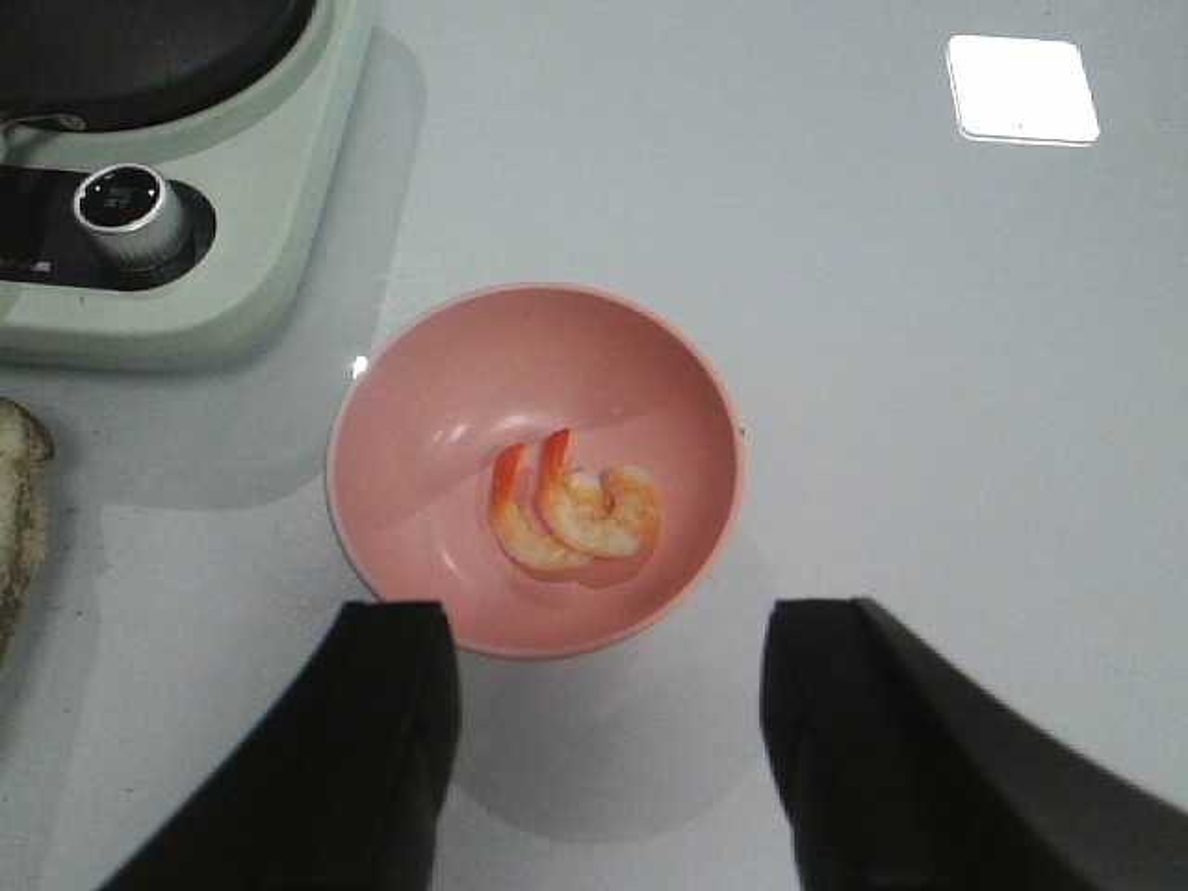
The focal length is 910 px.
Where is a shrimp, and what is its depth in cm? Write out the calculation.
Location: (604, 515)
Edge pixels: (541, 473), (656, 536)
Size in pixels = sqrt((656 - 541)^2 + (536 - 473)^2) = 131 px
Actual size: about 4.9 cm
Depth = focal length * actual size / size in pixels = 910 * 4.9 / 131 = 34.0 cm
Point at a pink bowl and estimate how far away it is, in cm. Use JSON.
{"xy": [509, 362], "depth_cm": 34.8}
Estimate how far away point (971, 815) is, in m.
0.075
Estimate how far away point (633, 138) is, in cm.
44.3
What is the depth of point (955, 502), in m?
0.358
